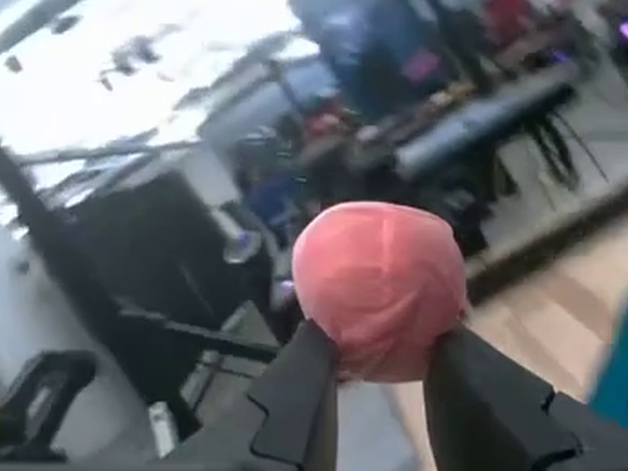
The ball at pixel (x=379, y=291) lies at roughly 0.3 feet from the camera.
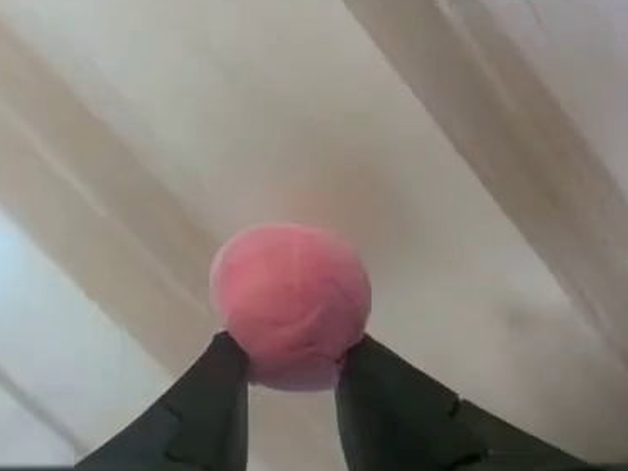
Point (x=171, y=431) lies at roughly 0.2 feet from the camera.
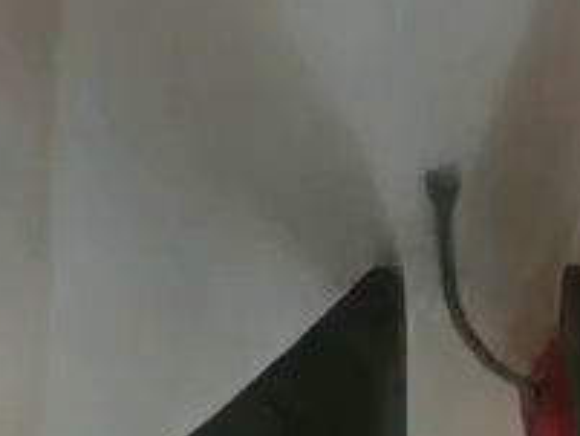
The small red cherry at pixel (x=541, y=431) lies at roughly 0.4 feet from the camera.
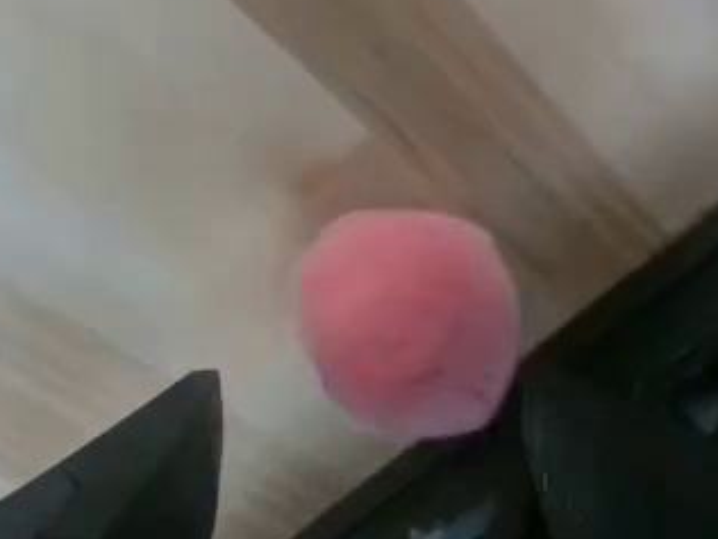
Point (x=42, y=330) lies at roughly 0.4 feet from the camera.
